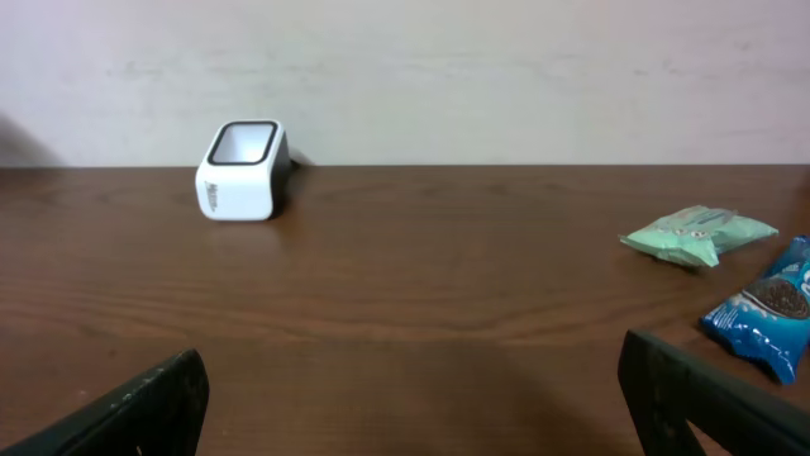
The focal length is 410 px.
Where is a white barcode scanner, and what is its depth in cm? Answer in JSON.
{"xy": [246, 166], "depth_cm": 45.0}
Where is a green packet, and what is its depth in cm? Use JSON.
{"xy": [701, 232], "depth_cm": 36.9}
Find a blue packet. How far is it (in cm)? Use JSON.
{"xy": [761, 321], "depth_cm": 28.9}
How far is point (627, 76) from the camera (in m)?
0.529
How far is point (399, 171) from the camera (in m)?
0.597
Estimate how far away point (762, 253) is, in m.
0.405
